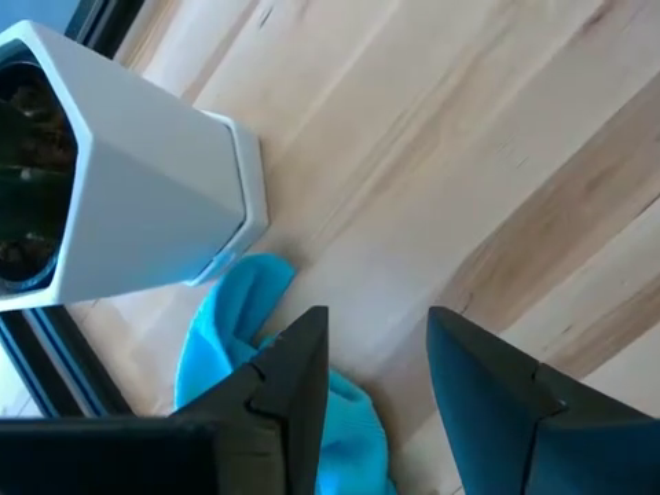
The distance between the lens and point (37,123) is 21.9 centimeters.
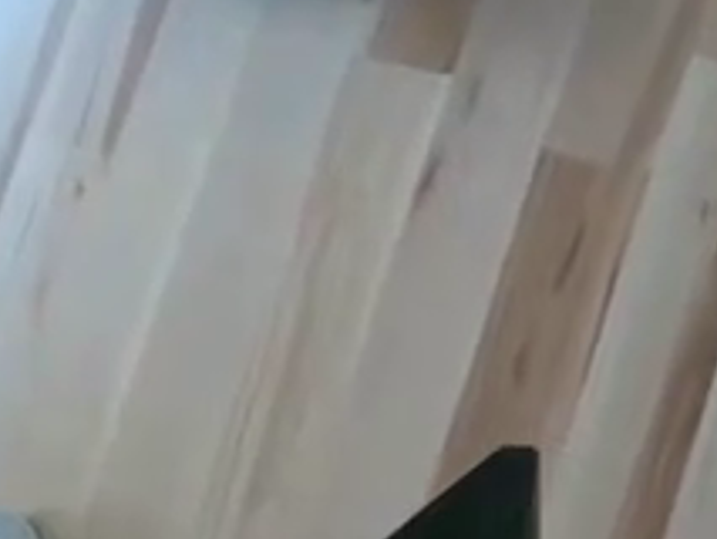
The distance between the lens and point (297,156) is 45.1 centimeters.
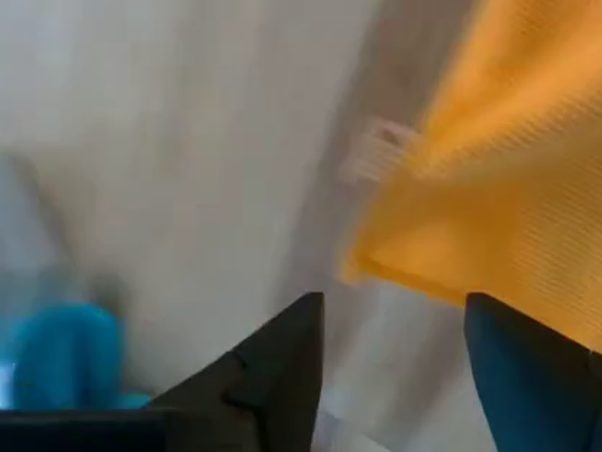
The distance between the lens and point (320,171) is 18.1 centimeters.
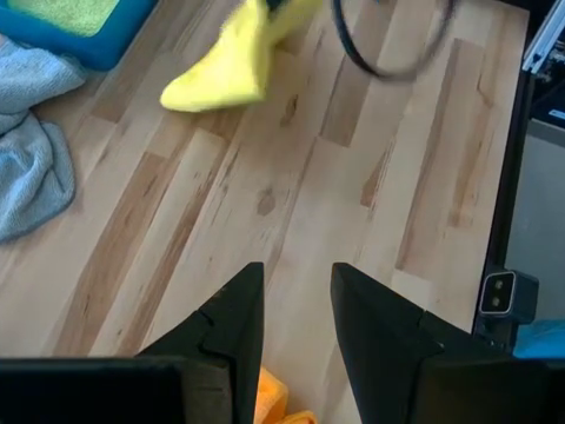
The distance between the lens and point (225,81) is 37.5 centimeters.
